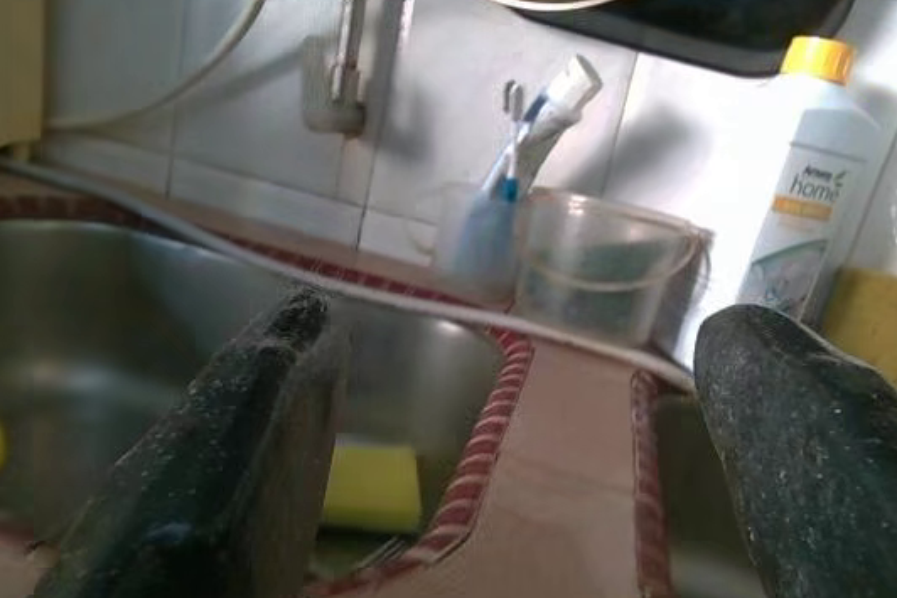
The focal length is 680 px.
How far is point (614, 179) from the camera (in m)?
0.54
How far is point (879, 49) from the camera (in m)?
0.48
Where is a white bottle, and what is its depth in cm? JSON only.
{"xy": [833, 137], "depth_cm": 41.7}
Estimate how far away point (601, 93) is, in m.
0.53
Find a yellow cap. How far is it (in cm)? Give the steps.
Location: (823, 58)
Endpoints: (788, 52), (852, 65)
Size in the image = sqrt((852 - 788)^2 + (65 - 52)^2) = 65 px
Real size: about 3.9 cm
Distance from the camera = focal length * real size / size in the image = 680 * 3.9 / 65 = 40.8 cm
